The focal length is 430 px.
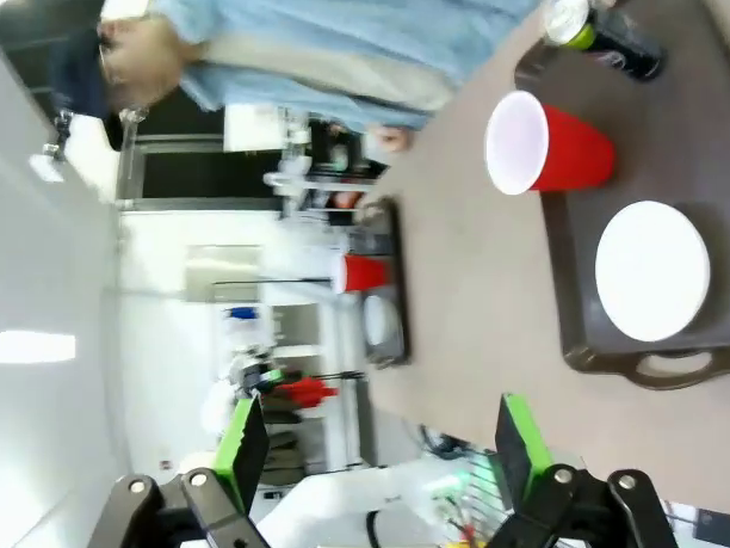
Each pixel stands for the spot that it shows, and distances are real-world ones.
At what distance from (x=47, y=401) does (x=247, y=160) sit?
2.929 meters

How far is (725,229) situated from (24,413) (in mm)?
3304

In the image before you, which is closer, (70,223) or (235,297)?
(70,223)

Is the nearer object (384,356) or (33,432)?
(384,356)

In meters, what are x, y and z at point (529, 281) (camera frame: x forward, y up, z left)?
(0.539, -0.009, -0.214)

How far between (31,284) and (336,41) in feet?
9.736

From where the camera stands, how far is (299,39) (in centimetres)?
63.2

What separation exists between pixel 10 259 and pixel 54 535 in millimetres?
1921

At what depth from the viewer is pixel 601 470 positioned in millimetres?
399

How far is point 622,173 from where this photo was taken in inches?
14.73

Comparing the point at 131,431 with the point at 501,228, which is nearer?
the point at 501,228

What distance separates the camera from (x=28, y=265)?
7.841 ft

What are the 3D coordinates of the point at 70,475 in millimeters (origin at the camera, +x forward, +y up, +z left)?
(2514, -1521, 2264)

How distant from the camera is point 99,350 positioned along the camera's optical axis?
3.378 metres

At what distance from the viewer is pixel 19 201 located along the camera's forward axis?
7.499 feet

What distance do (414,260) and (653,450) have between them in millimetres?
628

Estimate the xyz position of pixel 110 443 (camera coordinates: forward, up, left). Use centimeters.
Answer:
(327.0, -152.8, 233.7)

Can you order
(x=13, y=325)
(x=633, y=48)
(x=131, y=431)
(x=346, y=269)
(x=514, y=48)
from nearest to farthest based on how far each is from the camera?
(x=633, y=48)
(x=514, y=48)
(x=346, y=269)
(x=13, y=325)
(x=131, y=431)

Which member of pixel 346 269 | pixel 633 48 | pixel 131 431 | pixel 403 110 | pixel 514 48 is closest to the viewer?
pixel 633 48

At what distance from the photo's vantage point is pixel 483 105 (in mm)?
612

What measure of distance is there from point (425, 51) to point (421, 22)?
2.07 inches

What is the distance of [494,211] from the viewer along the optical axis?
60.9 centimetres

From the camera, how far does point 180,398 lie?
3840mm
